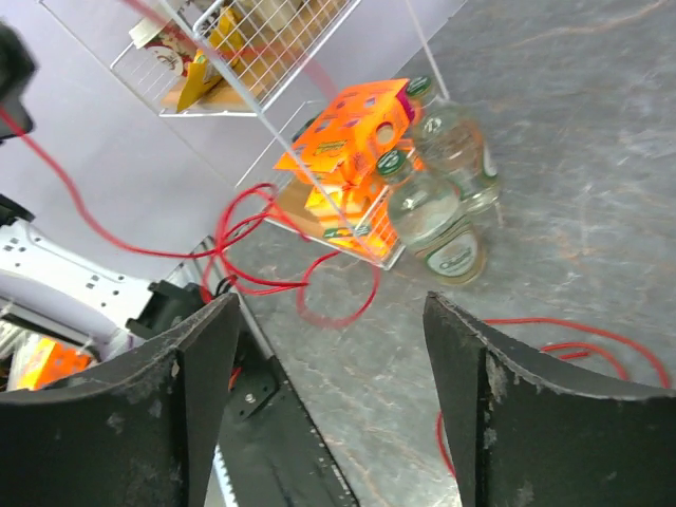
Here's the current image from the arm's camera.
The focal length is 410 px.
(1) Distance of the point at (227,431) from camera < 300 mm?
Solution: no
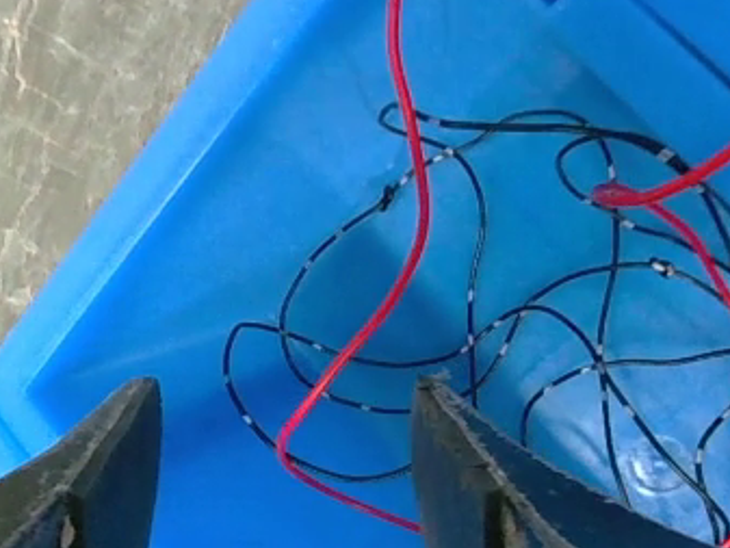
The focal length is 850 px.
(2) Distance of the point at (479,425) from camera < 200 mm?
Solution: yes
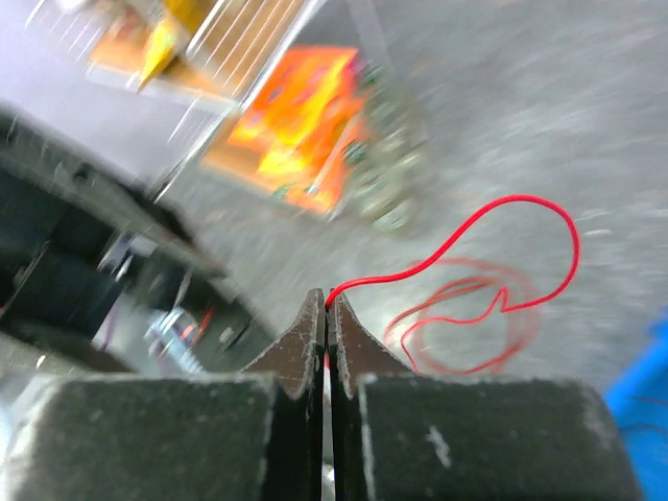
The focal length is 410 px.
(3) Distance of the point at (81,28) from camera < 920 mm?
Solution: yes
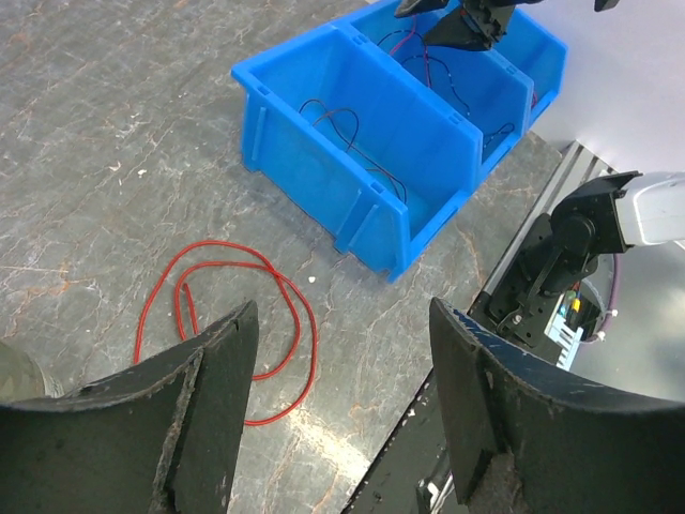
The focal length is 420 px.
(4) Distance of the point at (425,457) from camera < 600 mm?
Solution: yes
